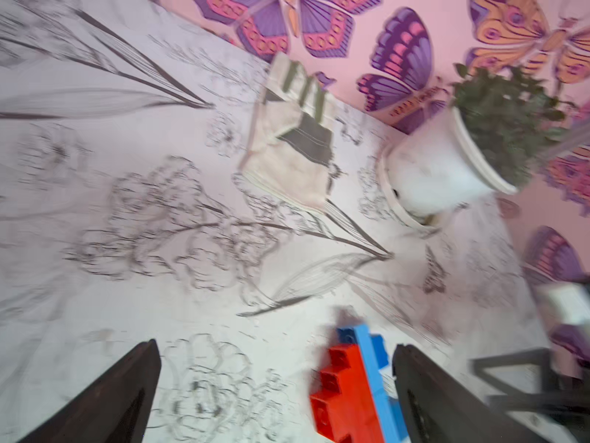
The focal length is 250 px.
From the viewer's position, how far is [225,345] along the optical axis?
23.5 cm

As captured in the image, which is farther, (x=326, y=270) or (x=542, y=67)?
(x=542, y=67)

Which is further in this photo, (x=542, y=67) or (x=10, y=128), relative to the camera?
(x=542, y=67)

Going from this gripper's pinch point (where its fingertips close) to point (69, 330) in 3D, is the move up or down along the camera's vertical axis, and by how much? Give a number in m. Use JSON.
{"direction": "down", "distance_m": 0.029}

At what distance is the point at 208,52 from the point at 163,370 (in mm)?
379

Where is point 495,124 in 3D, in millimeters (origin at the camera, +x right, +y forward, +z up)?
(266, 349, 122)

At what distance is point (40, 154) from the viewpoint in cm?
20.4

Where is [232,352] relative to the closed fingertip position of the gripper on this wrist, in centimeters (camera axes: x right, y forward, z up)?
(-5.4, 14.1, -6.8)

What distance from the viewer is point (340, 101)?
0.486m

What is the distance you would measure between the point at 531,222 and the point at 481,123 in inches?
19.90

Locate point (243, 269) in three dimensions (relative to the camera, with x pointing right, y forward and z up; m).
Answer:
(-0.057, 0.270, -0.049)

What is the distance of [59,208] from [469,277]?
63.7cm

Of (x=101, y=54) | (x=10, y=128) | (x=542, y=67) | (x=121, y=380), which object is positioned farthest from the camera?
(x=542, y=67)

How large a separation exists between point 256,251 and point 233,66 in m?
0.269

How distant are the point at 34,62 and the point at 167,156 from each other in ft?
0.481

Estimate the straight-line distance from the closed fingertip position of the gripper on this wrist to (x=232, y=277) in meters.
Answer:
0.175

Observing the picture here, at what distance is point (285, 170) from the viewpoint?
0.344 meters

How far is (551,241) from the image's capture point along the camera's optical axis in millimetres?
653

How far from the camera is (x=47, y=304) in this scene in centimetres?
17.7

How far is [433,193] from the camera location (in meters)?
0.416

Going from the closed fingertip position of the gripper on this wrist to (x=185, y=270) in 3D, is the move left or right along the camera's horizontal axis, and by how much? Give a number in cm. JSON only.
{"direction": "left", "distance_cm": 10.2}

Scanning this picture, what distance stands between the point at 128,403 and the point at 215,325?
0.164m

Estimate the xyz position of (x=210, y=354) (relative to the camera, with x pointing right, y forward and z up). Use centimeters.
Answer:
(-7.9, 22.5, -11.5)

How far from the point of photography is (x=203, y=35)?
0.355m

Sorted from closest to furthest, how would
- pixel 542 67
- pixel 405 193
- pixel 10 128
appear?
pixel 10 128
pixel 405 193
pixel 542 67

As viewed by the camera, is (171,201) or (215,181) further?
(215,181)

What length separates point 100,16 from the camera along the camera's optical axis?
278 mm
